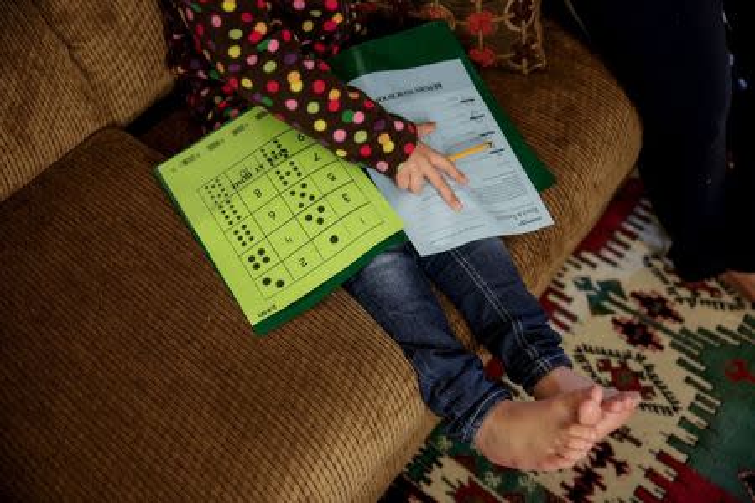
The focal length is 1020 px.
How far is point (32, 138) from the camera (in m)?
1.142
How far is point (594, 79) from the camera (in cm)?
123.7
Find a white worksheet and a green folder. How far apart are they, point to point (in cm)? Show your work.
White worksheet: at (452, 134), depth: about 115.8 cm
Green folder: at (301, 191), depth: about 110.7 cm
Gap across the image: about 18.1 cm
Depth gap = 115.8 - 110.7 = 5.1 cm
Total distance = sqrt(gap across the image^2 + depth gap^2) = sqrt(18.1^2 + 5.1^2) = 18.8 cm
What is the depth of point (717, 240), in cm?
133.6
